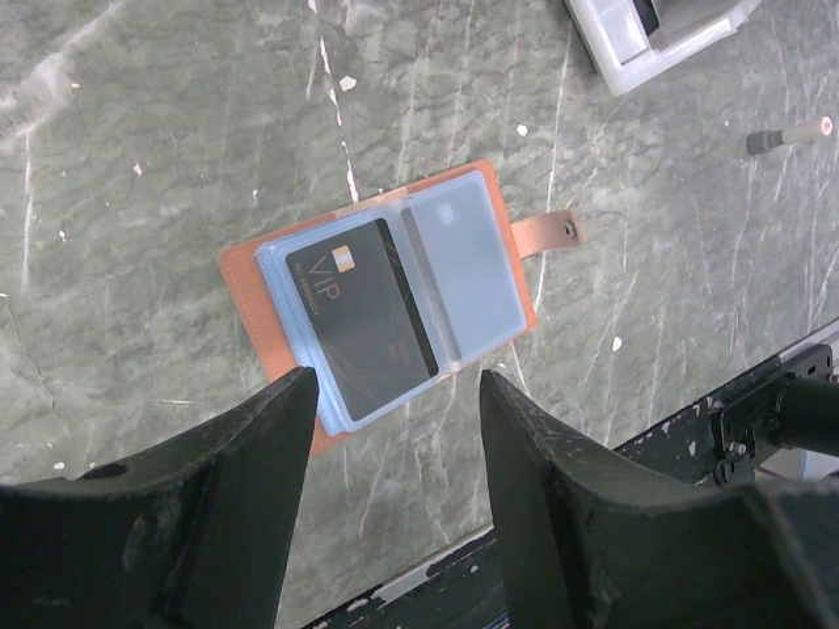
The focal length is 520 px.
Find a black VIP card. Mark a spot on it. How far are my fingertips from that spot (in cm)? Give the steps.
Where the fingertips would meet: at (422, 382), depth: about 14.9 cm
Black VIP card: at (350, 282), depth: about 24.1 cm
Forward = object depth - fingertip depth = 24.1 - 14.9 = 9.2 cm
Right of the fingertips: about -3.3 cm
Down from the fingertips: about -3.5 cm
Total distance = sqrt(forward^2 + right^2 + down^2) = sqrt(9.2^2 + (-3.3)^2 + (-3.5)^2) = 10.4 cm
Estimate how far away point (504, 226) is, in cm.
29.3
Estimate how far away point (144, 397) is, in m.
0.211
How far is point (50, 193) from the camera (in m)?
0.192
